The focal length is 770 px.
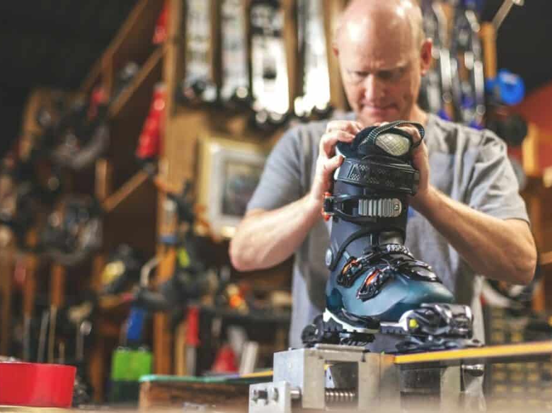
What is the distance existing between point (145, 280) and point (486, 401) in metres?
1.87

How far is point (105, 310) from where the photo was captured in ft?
11.9

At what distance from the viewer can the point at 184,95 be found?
2792 mm

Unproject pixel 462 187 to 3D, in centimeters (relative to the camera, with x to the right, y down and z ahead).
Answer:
(34, -4, 139)

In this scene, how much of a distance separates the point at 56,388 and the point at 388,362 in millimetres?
454

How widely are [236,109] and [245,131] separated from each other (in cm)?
11

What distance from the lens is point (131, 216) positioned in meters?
3.82

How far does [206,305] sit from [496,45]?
2414mm

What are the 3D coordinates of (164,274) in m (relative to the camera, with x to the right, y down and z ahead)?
(-0.39, 0.24, 2.72)

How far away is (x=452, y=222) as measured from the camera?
3.70 ft

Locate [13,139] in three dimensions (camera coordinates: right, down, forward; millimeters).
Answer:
(-3053, -774, 8929)

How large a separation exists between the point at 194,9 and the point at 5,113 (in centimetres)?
569

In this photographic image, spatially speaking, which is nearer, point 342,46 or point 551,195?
point 342,46

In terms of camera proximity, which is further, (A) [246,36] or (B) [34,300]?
(B) [34,300]

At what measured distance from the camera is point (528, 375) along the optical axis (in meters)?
0.96

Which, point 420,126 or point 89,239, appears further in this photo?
point 89,239

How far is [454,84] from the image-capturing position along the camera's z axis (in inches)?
114

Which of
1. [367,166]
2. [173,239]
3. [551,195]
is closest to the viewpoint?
[367,166]

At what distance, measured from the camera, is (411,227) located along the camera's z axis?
135 cm

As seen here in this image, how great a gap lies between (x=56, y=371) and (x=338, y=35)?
710 mm

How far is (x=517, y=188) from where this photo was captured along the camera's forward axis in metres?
1.37

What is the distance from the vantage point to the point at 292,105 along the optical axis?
2.97 meters

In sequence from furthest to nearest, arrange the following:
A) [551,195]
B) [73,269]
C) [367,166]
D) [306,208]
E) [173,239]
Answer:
[73,269]
[551,195]
[173,239]
[306,208]
[367,166]
